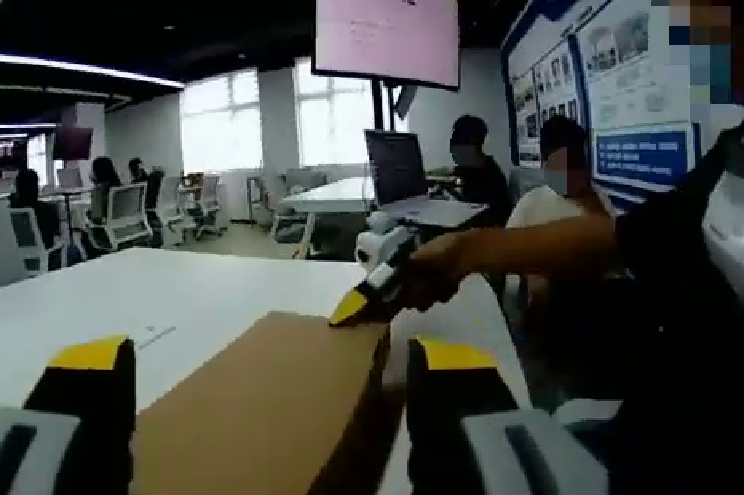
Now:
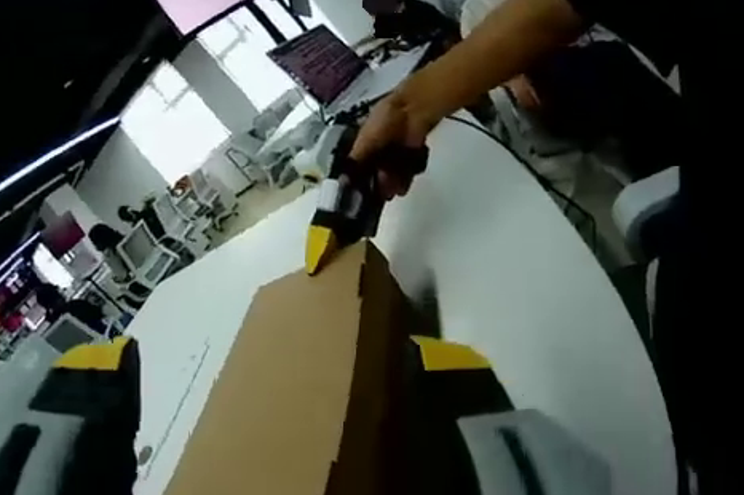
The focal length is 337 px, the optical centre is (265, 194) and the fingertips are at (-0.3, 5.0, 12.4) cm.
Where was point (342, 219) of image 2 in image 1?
[378, 299]
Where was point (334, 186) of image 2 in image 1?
[388, 271]
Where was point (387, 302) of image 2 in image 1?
[375, 381]
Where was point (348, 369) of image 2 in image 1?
[346, 414]
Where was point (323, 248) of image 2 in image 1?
[354, 311]
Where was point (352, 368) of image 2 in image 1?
[349, 414]
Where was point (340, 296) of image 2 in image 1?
[354, 354]
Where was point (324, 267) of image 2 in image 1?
[347, 326]
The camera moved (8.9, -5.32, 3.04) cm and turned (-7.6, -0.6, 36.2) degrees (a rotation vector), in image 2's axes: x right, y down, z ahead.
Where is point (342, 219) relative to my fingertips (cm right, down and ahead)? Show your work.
Same point in image 1: (378, 299)
Lens distortion: too large to triangulate
Estimated depth ≈ 34.4 cm
Right of the camera = (x − centre x) × depth / focal length = (342 − 265) × 34.4 / 337 = 7.9 cm
Down from the camera = (y − centre y) × depth / focal length = (219 − 194) × 34.4 / 337 = 2.6 cm
Offset = (right, down, depth) − fingertips = (7.9, 2.6, 34.4) − (-0.3, 5.0, 12.4) = (8.2, -2.4, 22.0) cm
If I closed now, would that point be between the fingertips? no
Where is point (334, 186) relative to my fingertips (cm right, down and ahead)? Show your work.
Same point in image 1: (388, 271)
Lens distortion: too large to triangulate
Estimated depth ≈ 35.5 cm
Right of the camera = (x − centre x) × depth / focal length = (334 − 265) × 35.5 / 337 = 7.3 cm
Down from the camera = (y − centre y) × depth / focal length = (186 − 194) × 35.5 / 337 = -0.8 cm
Offset = (right, down, depth) − fingertips = (7.3, -0.8, 35.5) − (-0.3, 5.0, 12.4) = (7.6, -5.8, 23.1) cm
If I closed now, would that point be between the fingertips? no
